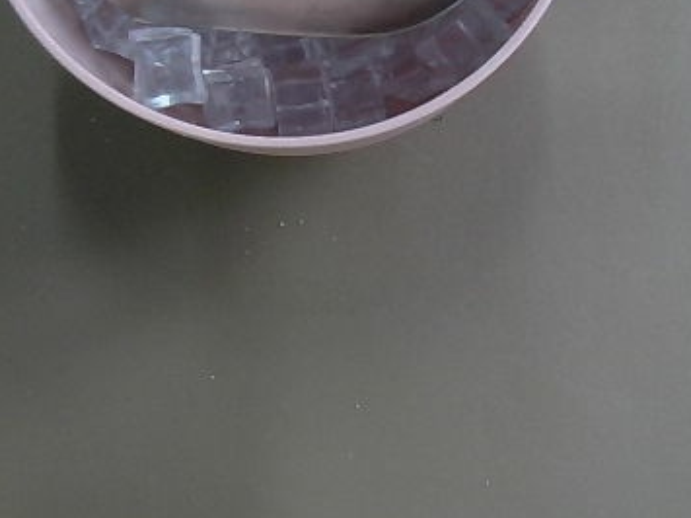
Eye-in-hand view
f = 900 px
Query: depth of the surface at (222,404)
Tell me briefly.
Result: Somewhere near 367 mm.
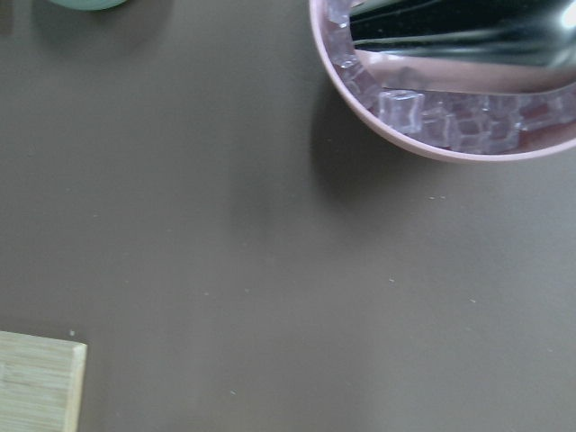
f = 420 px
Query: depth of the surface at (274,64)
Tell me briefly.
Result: Somewhere near 345 mm.
